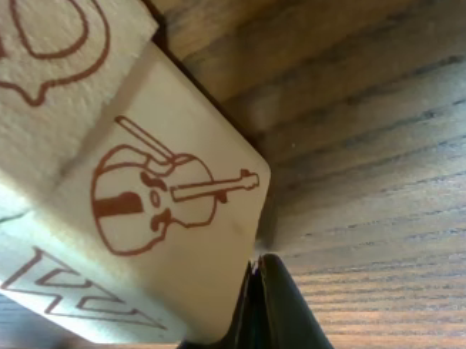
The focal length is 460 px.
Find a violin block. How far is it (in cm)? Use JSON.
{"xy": [120, 259], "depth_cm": 5.2}
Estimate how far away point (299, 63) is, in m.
0.063
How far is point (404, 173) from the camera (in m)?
0.073
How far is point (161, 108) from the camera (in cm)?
6.2
